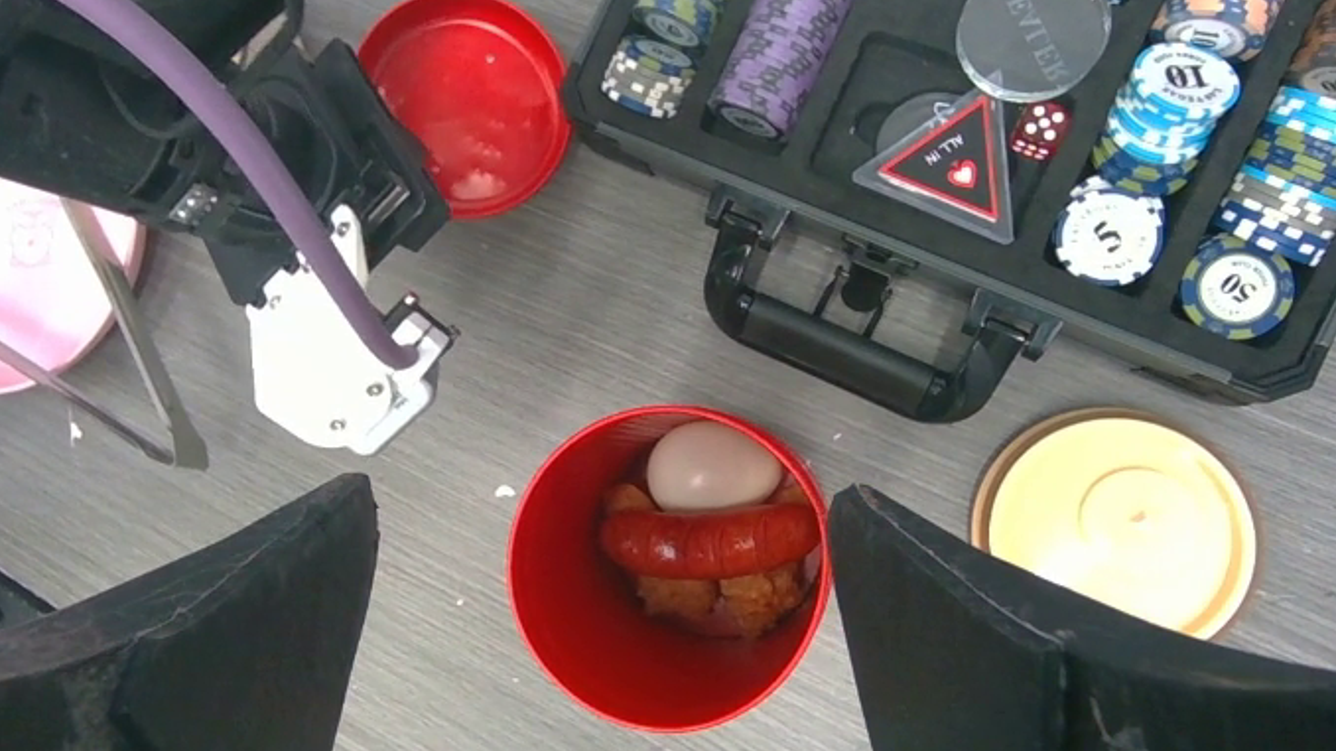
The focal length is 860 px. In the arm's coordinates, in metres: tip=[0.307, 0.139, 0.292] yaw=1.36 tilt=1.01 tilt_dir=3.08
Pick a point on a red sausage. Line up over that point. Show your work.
Red sausage: at (734, 545)
Going straight down, the gripper lands at: (726, 502)
Error right in the image ~ 0.005 m
Error up in the image ~ -0.017 m
Image right, in the arm's axes = (cos(yaw), sin(yaw)) = (cos(1.36), sin(1.36)) = (0.209, 0.978)
Image up, in the arm's axes = (-sin(yaw), cos(yaw)) = (-0.978, 0.209)
Move = error right * image right + error up * image up = 0.005 * (0.209, 0.978) + (-0.017) * (-0.978, 0.209) = (0.018, 0.001) m
Goal = tip + move = (0.307, 0.139) + (0.018, 0.001) = (0.325, 0.140) m
Length of the move = sqrt(0.018**2 + 0.001**2) = 0.018 m
Lined up before the move (within 0.02 m)? 0.018 < 0.02, so yes
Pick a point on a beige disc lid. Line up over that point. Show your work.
Beige disc lid: at (1110, 505)
Going straight down, the gripper lands at: (726, 502)
Error right in the image ~ 0.164 m
Error up in the image ~ -0.002 m
Image right, in the arm's axes = (cos(yaw), sin(yaw)) = (cos(1.36), sin(1.36)) = (0.209, 0.978)
Image up, in the arm's axes = (-sin(yaw), cos(yaw)) = (-0.978, 0.209)
Move = error right * image right + error up * image up = 0.164 * (0.209, 0.978) + (-0.002) * (-0.978, 0.209) = (0.036, 0.160) m
Goal = tip + move = (0.307, 0.139) + (0.036, 0.160) = (0.343, 0.299) m
Length of the move = sqrt(0.036**2 + 0.160**2) = 0.164 m
Lined up before the move (within 0.02 m)? 0.164 >= 0.02, so no
